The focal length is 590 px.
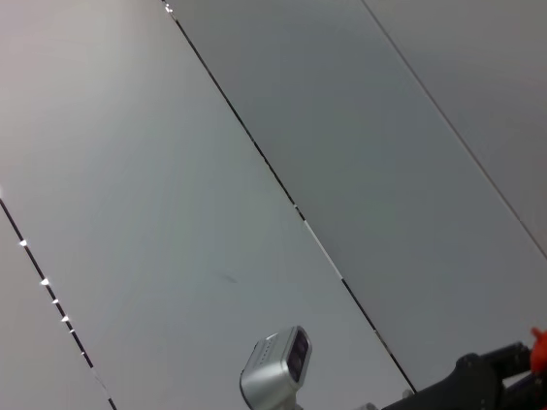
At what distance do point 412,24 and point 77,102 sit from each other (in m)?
0.55

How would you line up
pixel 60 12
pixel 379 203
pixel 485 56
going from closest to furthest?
pixel 485 56, pixel 379 203, pixel 60 12

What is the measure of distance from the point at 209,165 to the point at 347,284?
29.9 cm

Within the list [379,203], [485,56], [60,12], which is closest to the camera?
[485,56]

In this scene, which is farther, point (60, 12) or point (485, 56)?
point (60, 12)

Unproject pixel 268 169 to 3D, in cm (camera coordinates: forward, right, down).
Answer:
(98.6, -0.9, -6.0)

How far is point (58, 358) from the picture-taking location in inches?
31.75

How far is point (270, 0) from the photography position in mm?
787

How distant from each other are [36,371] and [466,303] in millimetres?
570

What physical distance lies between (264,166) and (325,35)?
311 millimetres

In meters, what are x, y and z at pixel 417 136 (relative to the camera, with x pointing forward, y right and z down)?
(0.671, 0.164, -0.079)

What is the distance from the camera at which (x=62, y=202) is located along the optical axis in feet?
2.87

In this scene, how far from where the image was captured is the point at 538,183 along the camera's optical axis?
56.3cm

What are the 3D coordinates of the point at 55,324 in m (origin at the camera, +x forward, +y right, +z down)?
(0.819, -0.300, 0.165)

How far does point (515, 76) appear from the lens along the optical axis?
52.9 cm

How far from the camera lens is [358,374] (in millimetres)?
927

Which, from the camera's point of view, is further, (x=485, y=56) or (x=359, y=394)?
(x=359, y=394)

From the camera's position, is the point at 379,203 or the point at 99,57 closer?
the point at 379,203

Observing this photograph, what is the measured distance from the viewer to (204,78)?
99.8cm

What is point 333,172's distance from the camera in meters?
0.85

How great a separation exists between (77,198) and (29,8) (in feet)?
1.05

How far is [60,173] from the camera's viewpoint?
886 millimetres

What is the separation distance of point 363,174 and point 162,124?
1.162ft
